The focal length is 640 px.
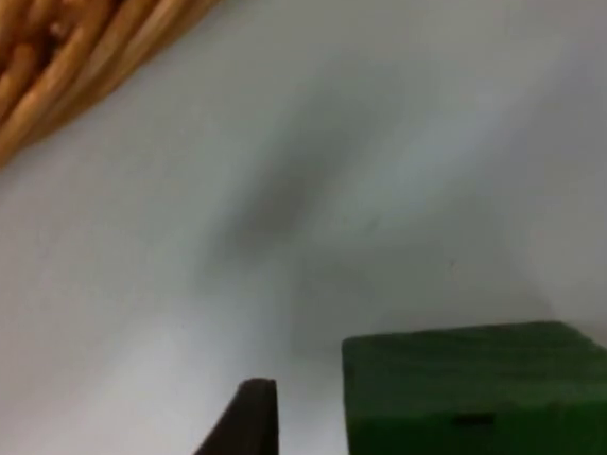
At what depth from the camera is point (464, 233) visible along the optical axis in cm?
14.3

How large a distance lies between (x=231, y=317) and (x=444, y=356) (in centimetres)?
4.9

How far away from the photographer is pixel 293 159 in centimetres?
14.3

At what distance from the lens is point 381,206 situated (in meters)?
0.143

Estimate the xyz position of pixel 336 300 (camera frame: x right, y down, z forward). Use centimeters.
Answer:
(0.8, 1.7, 14.5)

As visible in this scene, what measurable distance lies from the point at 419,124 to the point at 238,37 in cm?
4.4

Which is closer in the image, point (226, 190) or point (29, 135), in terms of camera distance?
point (29, 135)

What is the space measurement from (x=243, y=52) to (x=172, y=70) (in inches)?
0.63

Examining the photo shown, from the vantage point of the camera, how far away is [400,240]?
14.4 centimetres

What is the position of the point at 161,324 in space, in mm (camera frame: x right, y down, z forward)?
(-32, 22, 146)

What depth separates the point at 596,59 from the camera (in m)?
0.140

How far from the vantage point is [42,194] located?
14.5cm

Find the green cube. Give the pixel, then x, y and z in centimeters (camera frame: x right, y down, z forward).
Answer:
[487, 400], at (2.8, 2.7, 9.9)

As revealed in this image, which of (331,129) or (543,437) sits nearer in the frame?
(543,437)

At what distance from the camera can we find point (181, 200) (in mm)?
144

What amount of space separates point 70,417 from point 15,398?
0.044 ft

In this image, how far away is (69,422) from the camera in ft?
0.487
